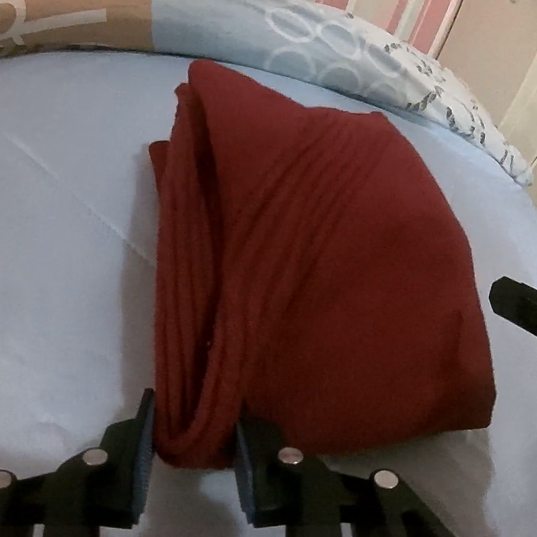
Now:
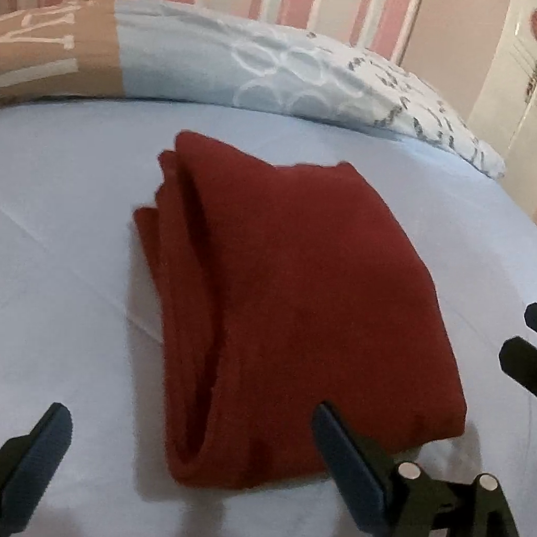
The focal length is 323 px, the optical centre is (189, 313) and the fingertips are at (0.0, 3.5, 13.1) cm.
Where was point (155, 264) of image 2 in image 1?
[163, 198]
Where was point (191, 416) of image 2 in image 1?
[186, 381]
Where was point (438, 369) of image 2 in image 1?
[466, 345]
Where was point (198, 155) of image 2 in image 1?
[212, 84]
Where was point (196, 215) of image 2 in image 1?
[204, 144]
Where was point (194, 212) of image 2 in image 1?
[203, 141]
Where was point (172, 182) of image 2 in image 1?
[184, 112]
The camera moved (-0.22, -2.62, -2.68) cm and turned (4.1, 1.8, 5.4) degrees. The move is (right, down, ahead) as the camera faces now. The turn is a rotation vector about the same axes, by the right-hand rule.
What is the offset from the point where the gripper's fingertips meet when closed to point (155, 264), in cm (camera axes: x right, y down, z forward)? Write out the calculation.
In image 1: (163, 198)
Lens distortion: too large to triangulate
Estimated depth: about 24.5 cm
Right of the camera = (x - centre x) * depth / focal length = (155 - 189) * 24.5 / 323 = -2.6 cm
Down from the camera = (y - centre y) * depth / focal length = (264 - 313) * 24.5 / 323 = -3.7 cm
From the fingertips = (right, down, depth) - fingertips = (-2.6, -3.7, 24.5) - (0.0, 3.5, 13.1) = (-2.6, -7.2, 11.4) cm
Would closing now pinch that exact spot? no
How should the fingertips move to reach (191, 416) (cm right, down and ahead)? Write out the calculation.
In image 1: (186, 381)
Lens distortion: too large to triangulate
Estimated depth: about 14.3 cm
Right of the camera = (x - centre x) * depth / focal length = (191 - 189) * 14.3 / 323 = 0.1 cm
Down from the camera = (y - centre y) * depth / focal length = (416 - 313) * 14.3 / 323 = 4.6 cm
From the fingertips = (right, down, depth) - fingertips = (0.1, 4.6, 14.3) - (0.0, 3.5, 13.1) = (0.1, 1.1, 1.2) cm
Would closing now pinch that exact spot? maybe
